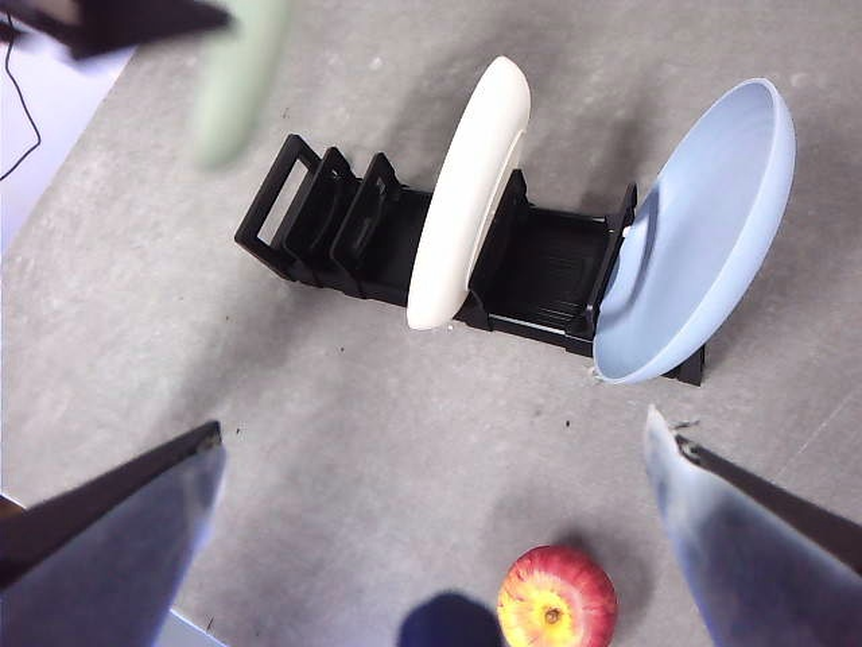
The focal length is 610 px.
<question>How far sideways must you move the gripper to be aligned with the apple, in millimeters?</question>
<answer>12 mm to the right.</answer>
